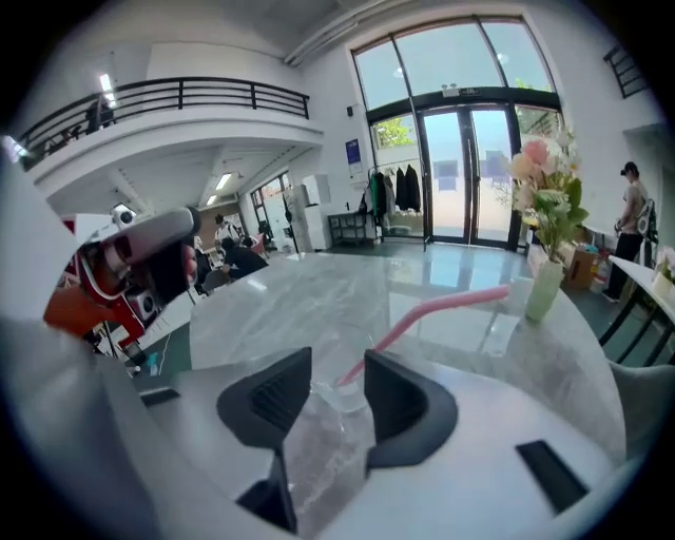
Looking at this photo, what's the depth of the spot at <302, 164>?
A. 8.42 m
B. 3.42 m
C. 5.36 m
D. 13.22 m
B
Looking at this photo, what's the depth of the spot at <319, 217>?
A. 1.61 m
B. 3.46 m
C. 0.75 m
B
Looking at this photo, what's the depth of the spot at <456, 140>?
A. 1.79 m
B. 0.99 m
A
Looking at this photo, what's the depth of the spot at <266, 305>?
A. 0.50 m
B. 0.24 m
A
Looking at this photo, what's the depth of the spot at <254, 300>?
A. 0.54 m
B. 0.09 m
C. 0.17 m
D. 0.30 m
A
Looking at this photo, what's the depth of the spot at <330, 200>?
A. 0.82 m
B. 3.47 m
C. 1.69 m
B
Quick one: depth of the spot at <247, 133>?
A. 1.82 m
B. 0.94 m
A
